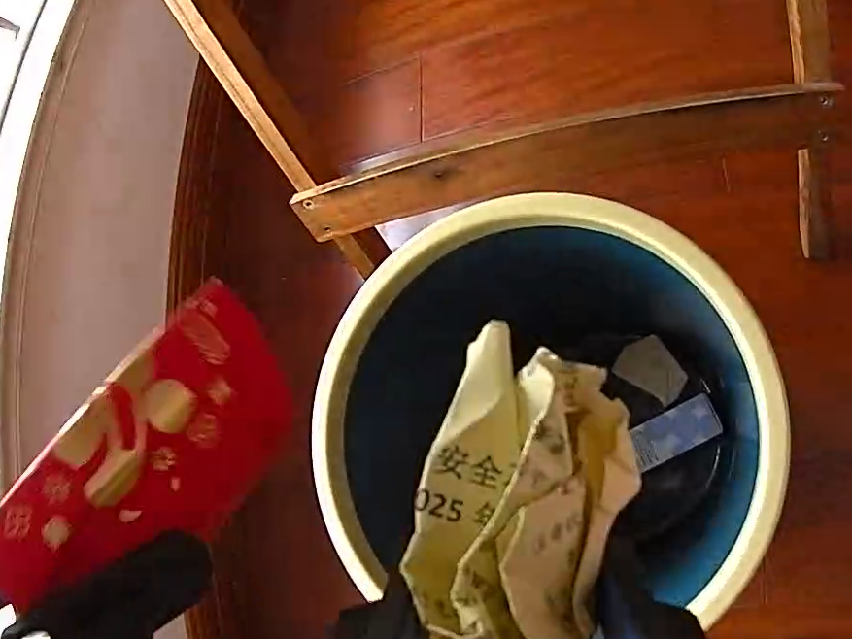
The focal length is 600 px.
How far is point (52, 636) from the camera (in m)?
0.071
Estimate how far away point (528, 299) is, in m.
0.377
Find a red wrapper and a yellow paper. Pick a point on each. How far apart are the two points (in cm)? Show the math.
Red wrapper: pixel (129, 489), depth ~ 10.2 cm
Yellow paper: pixel (528, 477), depth ~ 9.9 cm
Gap across the image ~ 8.1 cm
Depth gap = 10.2 - 9.9 = 0.3 cm
Total distance = sqrt(gap across the image**2 + depth gap**2) = sqrt(8.1**2 + 0.3**2) = 8.1 cm
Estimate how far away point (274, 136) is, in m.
0.385
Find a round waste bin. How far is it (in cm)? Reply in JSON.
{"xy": [571, 270], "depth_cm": 33.9}
